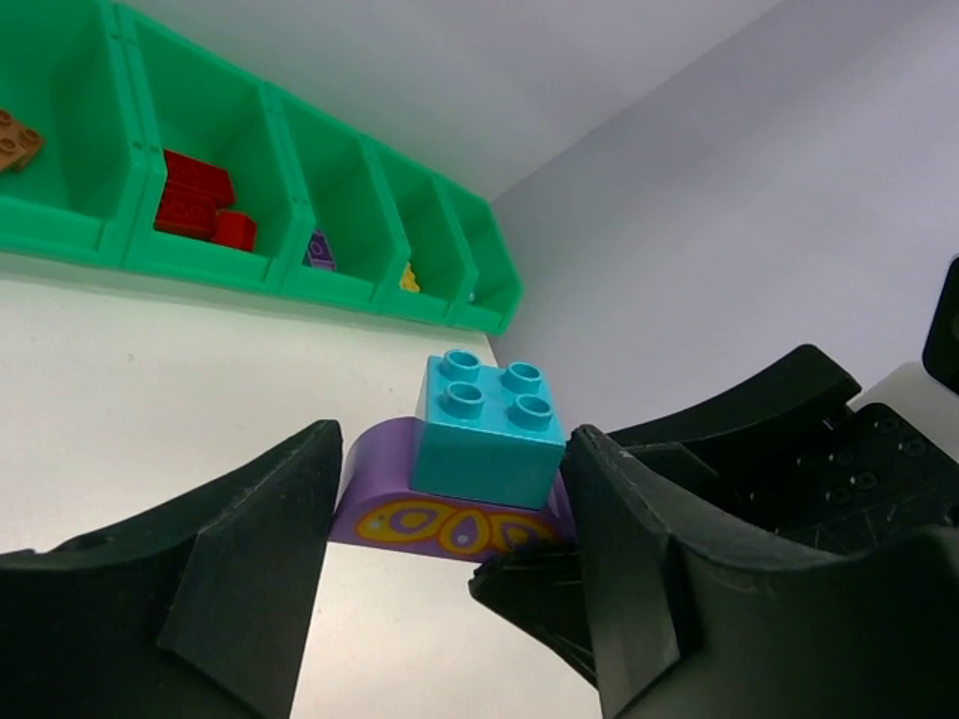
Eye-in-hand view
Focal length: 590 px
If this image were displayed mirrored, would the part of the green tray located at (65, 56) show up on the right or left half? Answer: right
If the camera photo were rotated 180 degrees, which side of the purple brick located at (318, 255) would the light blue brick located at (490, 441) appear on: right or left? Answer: left
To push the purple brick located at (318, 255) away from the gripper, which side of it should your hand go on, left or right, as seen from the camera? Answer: right
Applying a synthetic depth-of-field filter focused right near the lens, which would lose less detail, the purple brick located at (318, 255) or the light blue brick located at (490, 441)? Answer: the light blue brick
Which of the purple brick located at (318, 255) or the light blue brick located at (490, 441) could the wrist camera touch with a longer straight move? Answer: the purple brick
